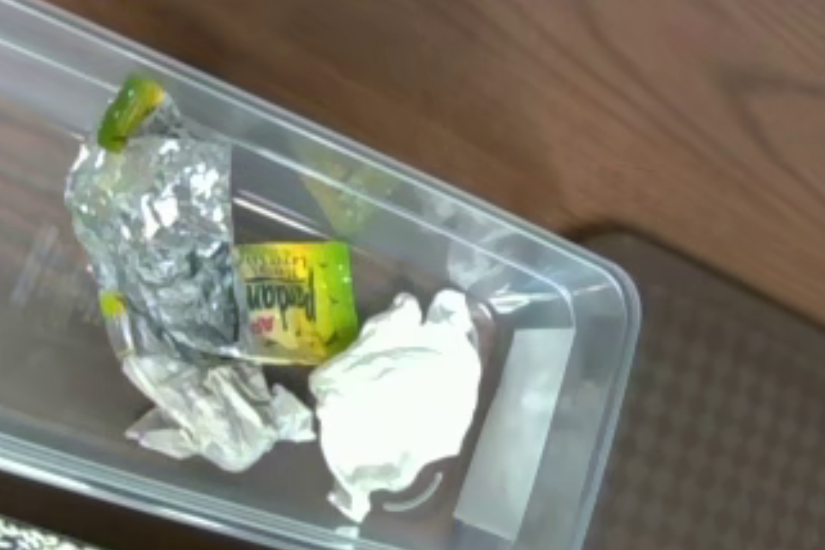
which one is more distant the silver foil at pixel (147, 194) or the white tissue at pixel (394, 389)
Answer: The white tissue.
Can the hand, opened 4.7 cm, get around the white tissue at pixel (394, 389)? Yes or no?
Answer: No.
How long is the white tissue at pixel (394, 389), measured along its longest visible side?
Answer: Around 8.9 cm.
